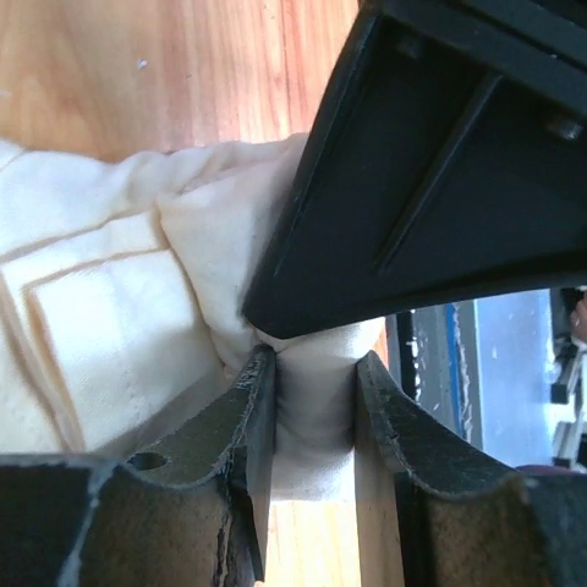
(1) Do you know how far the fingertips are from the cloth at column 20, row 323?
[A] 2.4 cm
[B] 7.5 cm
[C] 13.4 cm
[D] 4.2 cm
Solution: [B]
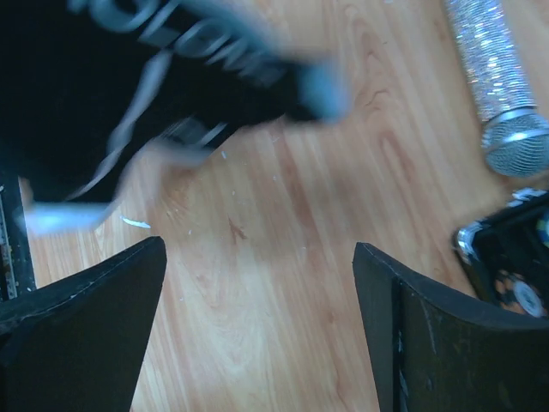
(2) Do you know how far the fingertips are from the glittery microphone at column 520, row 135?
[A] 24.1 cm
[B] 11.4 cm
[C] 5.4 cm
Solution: [A]
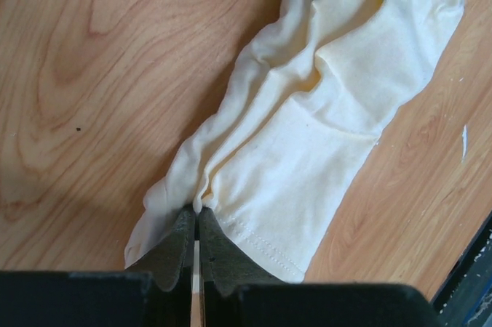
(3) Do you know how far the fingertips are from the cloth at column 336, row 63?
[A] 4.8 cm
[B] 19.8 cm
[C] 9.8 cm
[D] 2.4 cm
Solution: [C]
